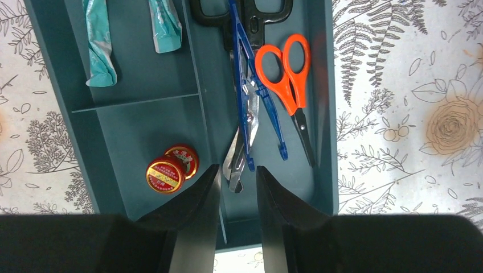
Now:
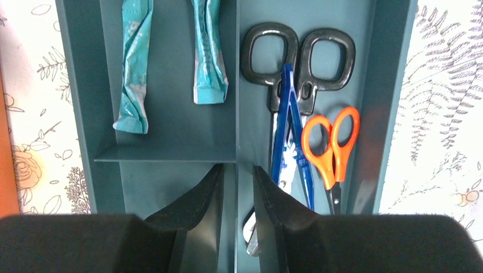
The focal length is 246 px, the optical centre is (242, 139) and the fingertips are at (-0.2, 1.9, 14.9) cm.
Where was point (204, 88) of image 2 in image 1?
[163, 37]
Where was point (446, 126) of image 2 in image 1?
[372, 65]
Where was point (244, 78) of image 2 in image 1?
[196, 22]
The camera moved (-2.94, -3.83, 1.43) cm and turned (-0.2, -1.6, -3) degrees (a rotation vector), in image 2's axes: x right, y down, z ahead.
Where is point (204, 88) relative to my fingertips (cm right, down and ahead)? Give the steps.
Match in image 1: (163, 37)
Lens distortion: small
With the camera's turn undone = (163, 37) rotated by (0.2, 1.6, 3) degrees = (176, 33)
Disparity in y = 33 − 88 = -55 px
Pixels from centre = 33 − 139 = -106 px
Depth = (focal length × move down − pixels from centre × move ahead) / disparity = (246 × (-3.83) − (-106) × 1.43) / (-55) = (-942.18 − (-151.58)) / (-55) = -790.6 / (-55) = 14.4 cm
Right of the camera = (x − centre x) × depth / focal length = (204 − 242) × 14.4 / 246 = -2.2 cm
Down from the camera = (y − centre y) × depth / focal length = (88 − 139) × 14.4 / 246 = -3.0 cm
From the fingertips = (right, down, depth) − fingertips = (-2.2, -3.0, 14.4) − (-0.2, 1.9, 14.9) = (-2.0, -4.9, -0.5) cm
Between the fingers? no
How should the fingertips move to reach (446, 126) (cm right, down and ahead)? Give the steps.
Match in image 1: (372, 65)
Lens distortion: small
With the camera's turn undone = (372, 65) rotated by (0.2, 1.6, 3) degrees = (385, 70)
Disparity in x = 385 − 446 = -61 px
Pixels from centre = 385 − 242 = 143 px
Depth = (focal length × move right − pixels from centre × move ahead) / disparity = (246 × (-2.94) − 143 × 1.43) / (-61) = (-723.24 − 204.49) / (-61) = -927.73 / (-61) = 15.2 cm
Right of the camera ≈ 12.8 cm
Down from the camera ≈ -0.8 cm
From the fingertips = (right, down, depth) − fingertips = (12.8, -0.8, 15.2) − (-0.2, 1.9, 14.9) = (13.0, -2.7, 0.3) cm
Between the fingers? no
